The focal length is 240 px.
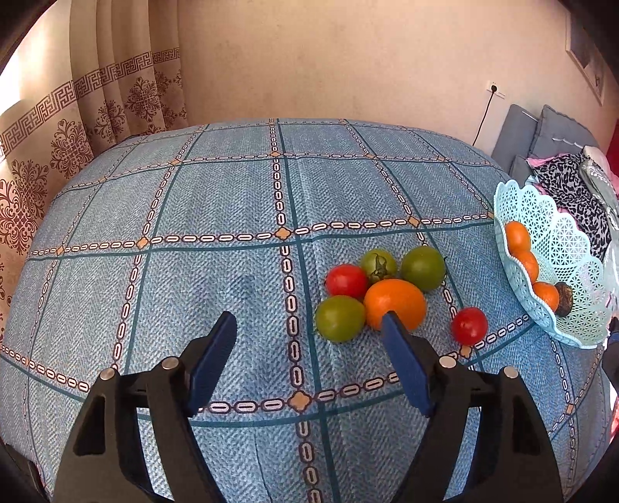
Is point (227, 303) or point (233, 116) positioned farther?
point (233, 116)

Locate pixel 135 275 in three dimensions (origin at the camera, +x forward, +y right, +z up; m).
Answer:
(0.155, -0.137, -0.017)

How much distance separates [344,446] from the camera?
10.2 centimetres

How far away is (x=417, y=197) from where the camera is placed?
0.784 feet

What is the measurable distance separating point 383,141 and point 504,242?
0.259m

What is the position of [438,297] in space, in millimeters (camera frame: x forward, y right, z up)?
(167, 105, -35)

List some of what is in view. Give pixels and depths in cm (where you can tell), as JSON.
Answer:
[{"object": "red tomato", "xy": [345, 281], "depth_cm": 14.9}, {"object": "patterned curtain", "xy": [58, 128]}, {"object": "table", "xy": [217, 201], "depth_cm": 21.2}]

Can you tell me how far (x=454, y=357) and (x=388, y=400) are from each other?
61 millimetres

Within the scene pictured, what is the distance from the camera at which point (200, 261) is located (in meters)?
0.172

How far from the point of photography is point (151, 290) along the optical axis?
14.9 centimetres

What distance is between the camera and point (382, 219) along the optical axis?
21.5 centimetres

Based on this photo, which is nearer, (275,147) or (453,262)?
(453,262)

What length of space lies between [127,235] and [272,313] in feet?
0.523

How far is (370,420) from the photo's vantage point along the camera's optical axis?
4.39 inches

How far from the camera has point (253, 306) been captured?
6.12 inches

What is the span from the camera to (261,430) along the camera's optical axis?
0.348 ft

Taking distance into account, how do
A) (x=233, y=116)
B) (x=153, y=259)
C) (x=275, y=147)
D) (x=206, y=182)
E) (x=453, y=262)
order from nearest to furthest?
(x=153, y=259)
(x=453, y=262)
(x=206, y=182)
(x=275, y=147)
(x=233, y=116)

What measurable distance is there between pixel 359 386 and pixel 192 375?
102mm
